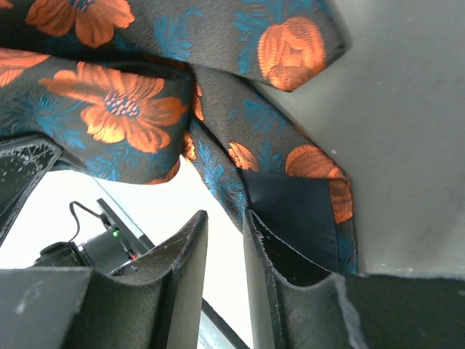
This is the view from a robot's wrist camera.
**Question:** How far must you still advance to be level with the fabric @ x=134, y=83?
**Answer:** 1.6 cm

**Question:** If I wanted my jaws lined up with the fabric, how far would I slide sideways?
Options: right: 3.3 cm | left: 3.3 cm
**Answer:** left: 3.3 cm

